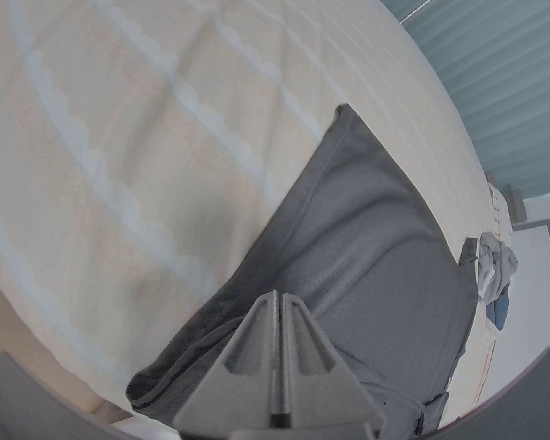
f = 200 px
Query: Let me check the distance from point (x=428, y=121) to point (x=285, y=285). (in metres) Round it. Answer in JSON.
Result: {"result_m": 0.49}
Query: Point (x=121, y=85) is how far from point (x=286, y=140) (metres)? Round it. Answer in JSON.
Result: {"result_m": 0.13}
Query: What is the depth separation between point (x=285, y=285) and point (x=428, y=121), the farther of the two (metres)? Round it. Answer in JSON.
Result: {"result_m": 0.22}
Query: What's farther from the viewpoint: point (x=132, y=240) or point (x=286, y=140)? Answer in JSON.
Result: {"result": "point (x=286, y=140)"}
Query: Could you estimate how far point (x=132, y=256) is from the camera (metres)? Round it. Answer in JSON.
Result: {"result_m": 0.09}
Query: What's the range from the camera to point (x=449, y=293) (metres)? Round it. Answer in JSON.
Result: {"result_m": 0.26}
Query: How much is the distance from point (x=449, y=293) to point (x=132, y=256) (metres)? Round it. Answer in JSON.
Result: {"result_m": 0.43}
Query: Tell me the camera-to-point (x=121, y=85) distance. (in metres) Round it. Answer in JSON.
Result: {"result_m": 0.09}
